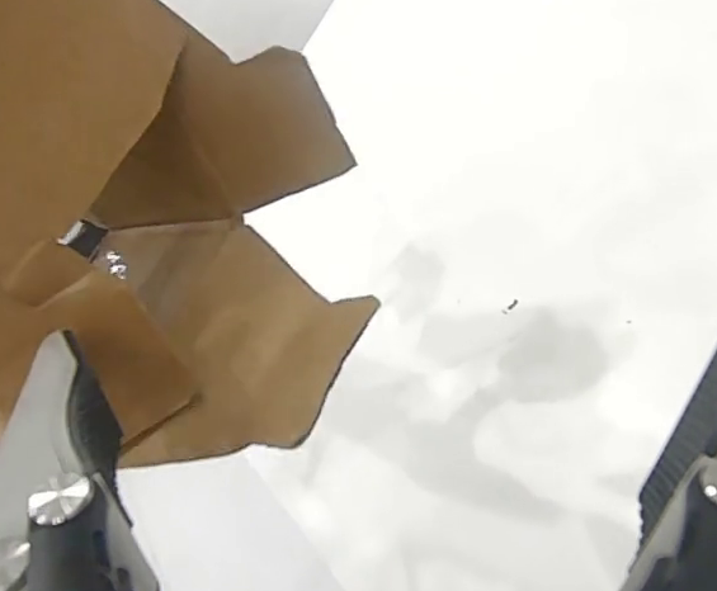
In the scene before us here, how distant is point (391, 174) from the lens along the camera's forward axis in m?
0.521

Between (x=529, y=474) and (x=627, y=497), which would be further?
(x=529, y=474)

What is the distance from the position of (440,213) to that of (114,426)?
374 mm

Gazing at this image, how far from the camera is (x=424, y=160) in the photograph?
19.72 inches

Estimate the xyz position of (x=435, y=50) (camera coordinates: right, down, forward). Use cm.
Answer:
(7.6, -22.6, 55.9)

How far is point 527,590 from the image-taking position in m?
0.306

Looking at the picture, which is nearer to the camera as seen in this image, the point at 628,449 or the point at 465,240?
the point at 628,449

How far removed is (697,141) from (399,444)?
0.255 metres

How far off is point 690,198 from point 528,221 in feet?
0.323

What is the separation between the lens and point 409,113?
21.37 inches

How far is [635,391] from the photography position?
31.2 cm

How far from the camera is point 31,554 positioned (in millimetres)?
80

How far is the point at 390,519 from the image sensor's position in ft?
1.238

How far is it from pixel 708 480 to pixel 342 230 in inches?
18.47

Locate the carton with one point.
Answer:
[19,140]

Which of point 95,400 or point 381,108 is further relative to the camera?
point 381,108

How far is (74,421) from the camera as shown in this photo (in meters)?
0.101

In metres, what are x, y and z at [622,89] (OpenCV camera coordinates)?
(0.177, -0.136, 0.399)
